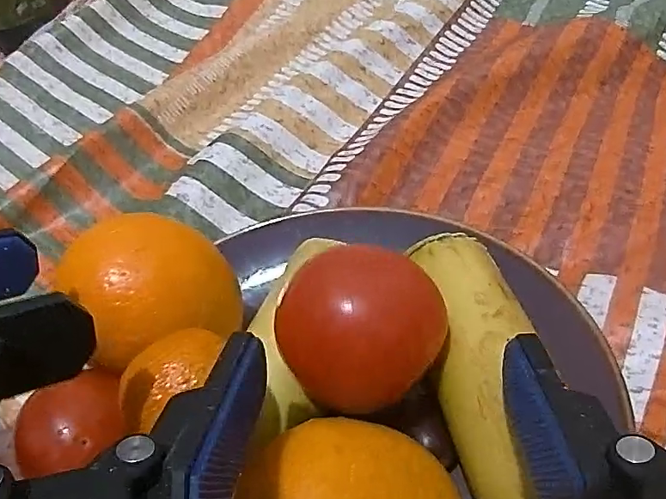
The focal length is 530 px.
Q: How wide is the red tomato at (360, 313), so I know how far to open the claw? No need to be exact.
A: roughly 4cm
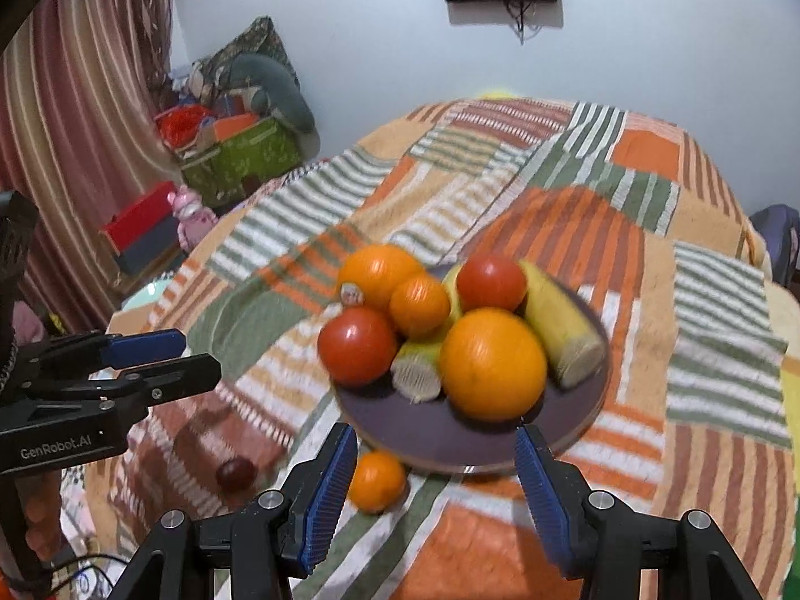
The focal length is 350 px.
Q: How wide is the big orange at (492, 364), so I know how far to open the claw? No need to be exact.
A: roughly 6cm
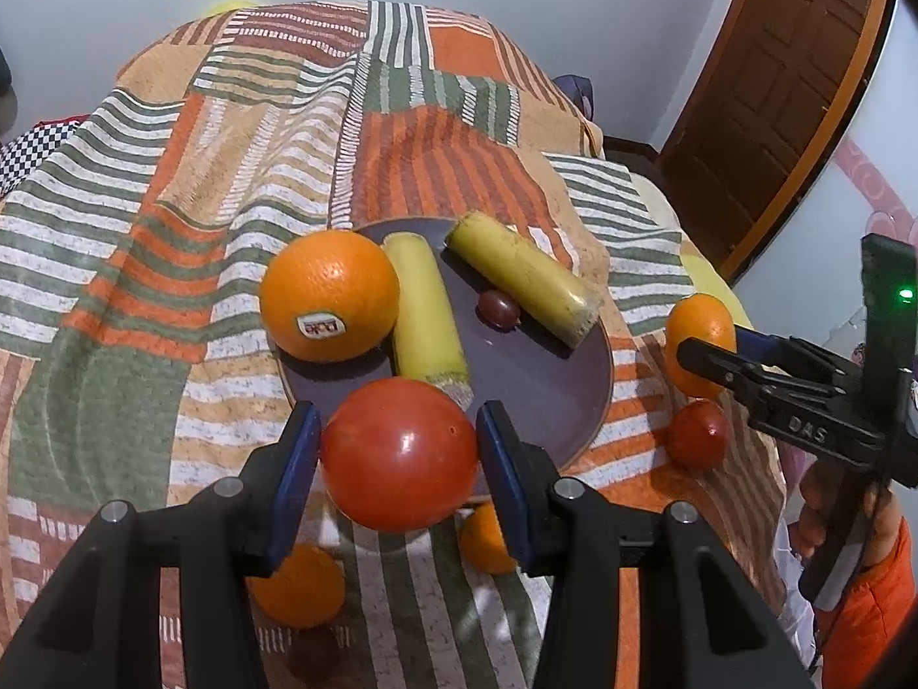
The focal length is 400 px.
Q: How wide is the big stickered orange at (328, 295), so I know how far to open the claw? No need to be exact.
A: roughly 6cm
